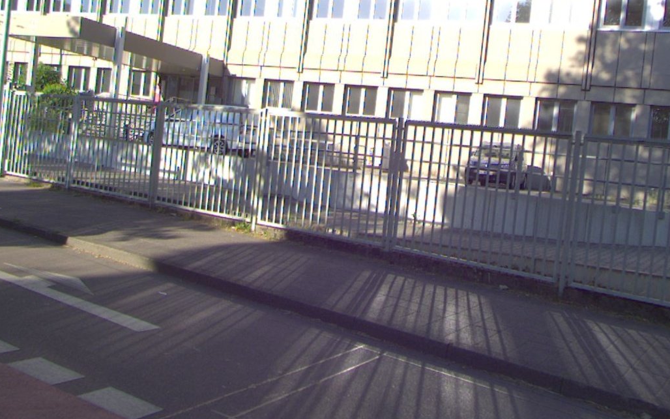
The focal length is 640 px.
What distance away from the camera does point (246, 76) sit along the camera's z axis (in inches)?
1352

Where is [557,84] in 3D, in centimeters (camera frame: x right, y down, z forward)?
(976, -527, 2749)

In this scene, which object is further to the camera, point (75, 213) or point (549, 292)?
point (75, 213)

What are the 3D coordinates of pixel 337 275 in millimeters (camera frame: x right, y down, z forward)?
(47, 780, 8087)

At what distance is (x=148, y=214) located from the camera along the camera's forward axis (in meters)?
11.6

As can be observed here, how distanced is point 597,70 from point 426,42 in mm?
7930

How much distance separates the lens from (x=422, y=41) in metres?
30.2

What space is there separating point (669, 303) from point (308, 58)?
2709 centimetres

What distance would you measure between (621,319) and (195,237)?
598 centimetres

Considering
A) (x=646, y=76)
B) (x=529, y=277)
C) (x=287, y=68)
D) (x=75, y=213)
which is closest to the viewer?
(x=529, y=277)

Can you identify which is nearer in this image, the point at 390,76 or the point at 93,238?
the point at 93,238

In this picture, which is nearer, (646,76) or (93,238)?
(93,238)

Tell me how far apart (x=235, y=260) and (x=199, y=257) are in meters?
0.46

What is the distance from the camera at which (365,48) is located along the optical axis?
3142 cm

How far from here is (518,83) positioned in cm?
2819

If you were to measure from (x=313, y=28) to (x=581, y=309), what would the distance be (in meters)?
27.5

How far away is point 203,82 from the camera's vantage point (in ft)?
109

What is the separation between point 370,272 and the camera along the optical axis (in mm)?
8390

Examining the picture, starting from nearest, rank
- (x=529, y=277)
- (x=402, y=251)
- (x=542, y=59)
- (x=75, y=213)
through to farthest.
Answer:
(x=529, y=277), (x=402, y=251), (x=75, y=213), (x=542, y=59)

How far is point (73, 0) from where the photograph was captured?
40.0m

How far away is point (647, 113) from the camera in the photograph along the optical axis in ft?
85.3

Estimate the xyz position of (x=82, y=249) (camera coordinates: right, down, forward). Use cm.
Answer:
(-331, 50, 869)

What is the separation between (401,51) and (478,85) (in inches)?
164
